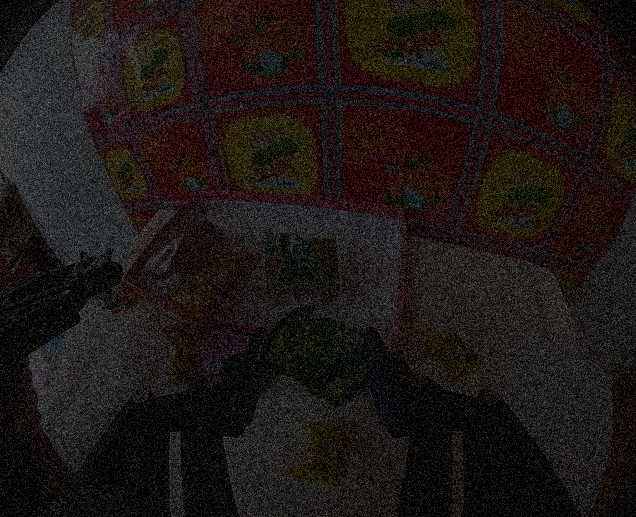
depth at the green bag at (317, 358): 10.2 cm.
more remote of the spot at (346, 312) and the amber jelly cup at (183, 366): The spot at (346, 312).
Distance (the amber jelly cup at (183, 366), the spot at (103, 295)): 8.8 cm.
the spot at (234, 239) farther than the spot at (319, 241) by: 7.7 cm.
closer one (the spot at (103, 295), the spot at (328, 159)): The spot at (103, 295).
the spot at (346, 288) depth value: 23.3 cm.
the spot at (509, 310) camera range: 19.8 cm.
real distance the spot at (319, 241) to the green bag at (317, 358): 12.5 cm.
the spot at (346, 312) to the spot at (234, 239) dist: 16.4 cm.
